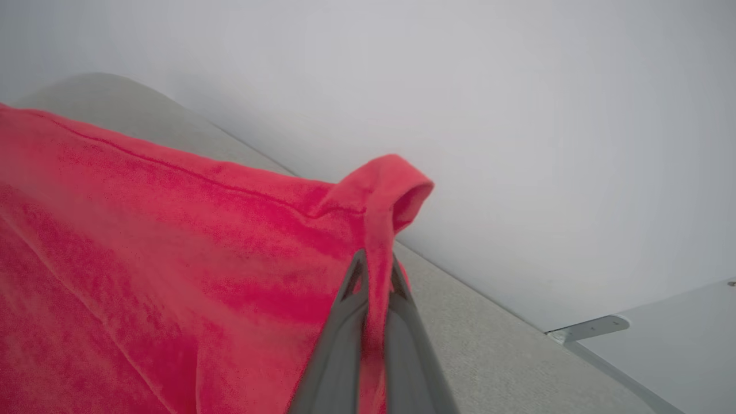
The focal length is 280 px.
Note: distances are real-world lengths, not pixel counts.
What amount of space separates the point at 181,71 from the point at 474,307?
65.1 centimetres

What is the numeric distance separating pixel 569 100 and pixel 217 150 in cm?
45.2

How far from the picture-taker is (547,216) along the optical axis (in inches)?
15.56

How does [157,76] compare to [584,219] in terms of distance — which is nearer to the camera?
[584,219]

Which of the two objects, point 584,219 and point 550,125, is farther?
point 584,219

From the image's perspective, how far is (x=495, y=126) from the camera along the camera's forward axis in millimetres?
334

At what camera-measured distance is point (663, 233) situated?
326 millimetres

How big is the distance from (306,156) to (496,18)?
38.1cm

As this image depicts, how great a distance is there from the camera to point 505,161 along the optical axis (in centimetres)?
36.2

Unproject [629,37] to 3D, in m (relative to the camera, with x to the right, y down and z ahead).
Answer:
(0.212, -0.136, 0.220)

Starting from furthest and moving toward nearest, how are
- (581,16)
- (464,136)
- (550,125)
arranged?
(464,136)
(550,125)
(581,16)

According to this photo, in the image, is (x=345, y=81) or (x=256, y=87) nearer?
(x=345, y=81)

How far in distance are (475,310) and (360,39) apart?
1.177ft

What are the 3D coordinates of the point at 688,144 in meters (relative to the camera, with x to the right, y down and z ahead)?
(0.299, -0.057, 0.251)

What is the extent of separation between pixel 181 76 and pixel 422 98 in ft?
1.62

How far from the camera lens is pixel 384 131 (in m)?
0.42

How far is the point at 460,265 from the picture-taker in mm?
515

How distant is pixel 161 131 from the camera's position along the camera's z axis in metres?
0.43

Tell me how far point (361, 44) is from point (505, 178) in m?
0.25

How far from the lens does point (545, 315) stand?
18.06 inches

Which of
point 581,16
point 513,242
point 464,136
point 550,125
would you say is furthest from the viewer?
point 513,242

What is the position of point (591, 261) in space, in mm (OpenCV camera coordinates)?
(328, 82, 412)

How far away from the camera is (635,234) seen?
347mm
